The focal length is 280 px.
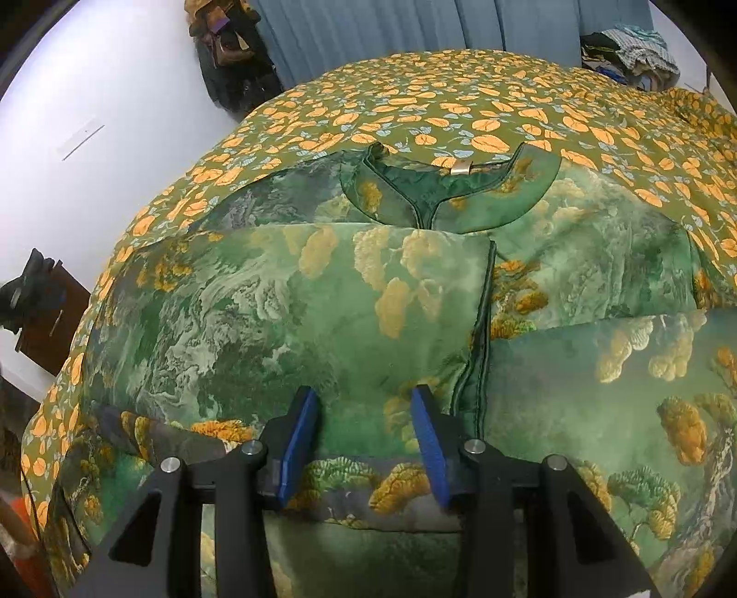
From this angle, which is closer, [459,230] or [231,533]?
[231,533]

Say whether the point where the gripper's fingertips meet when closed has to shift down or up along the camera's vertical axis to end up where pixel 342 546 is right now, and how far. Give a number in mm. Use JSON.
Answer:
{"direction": "down", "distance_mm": 42}

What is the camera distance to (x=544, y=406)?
86 millimetres

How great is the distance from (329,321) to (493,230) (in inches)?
3.86

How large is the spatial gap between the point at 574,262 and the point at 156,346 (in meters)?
0.237

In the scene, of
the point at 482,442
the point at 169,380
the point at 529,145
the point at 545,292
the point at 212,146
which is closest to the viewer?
the point at 482,442

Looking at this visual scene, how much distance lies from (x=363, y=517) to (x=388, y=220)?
145mm

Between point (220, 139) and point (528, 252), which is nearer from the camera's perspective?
point (528, 252)

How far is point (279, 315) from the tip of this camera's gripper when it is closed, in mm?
55

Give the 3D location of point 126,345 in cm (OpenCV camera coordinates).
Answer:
(-16.9, 1.9, 14.9)

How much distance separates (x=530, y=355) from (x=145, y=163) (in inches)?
80.02

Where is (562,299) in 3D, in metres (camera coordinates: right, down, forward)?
(0.087, -0.008, 0.102)

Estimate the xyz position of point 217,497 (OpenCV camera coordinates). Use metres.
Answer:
(-0.036, 0.044, 0.052)

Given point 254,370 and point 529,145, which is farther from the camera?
point 529,145

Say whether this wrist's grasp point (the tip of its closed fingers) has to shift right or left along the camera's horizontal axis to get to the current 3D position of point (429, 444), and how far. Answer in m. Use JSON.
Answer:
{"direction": "right", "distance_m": 0.020}

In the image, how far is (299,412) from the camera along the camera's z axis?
94 millimetres

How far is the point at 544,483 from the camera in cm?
5.5

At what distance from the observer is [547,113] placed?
272 millimetres

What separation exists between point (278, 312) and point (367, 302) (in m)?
0.043

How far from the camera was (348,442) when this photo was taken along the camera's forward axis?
3.90 inches

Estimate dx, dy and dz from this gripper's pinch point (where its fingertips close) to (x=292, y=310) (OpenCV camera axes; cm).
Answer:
(-3.4, -4.0, 0.0)

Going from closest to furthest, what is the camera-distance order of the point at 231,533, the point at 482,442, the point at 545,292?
1. the point at 231,533
2. the point at 482,442
3. the point at 545,292

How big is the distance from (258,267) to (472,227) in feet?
0.390

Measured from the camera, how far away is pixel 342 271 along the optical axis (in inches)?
5.07

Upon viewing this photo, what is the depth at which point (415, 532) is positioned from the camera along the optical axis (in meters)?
0.072

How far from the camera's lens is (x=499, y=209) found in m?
0.142

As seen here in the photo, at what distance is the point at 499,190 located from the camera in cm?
15.1
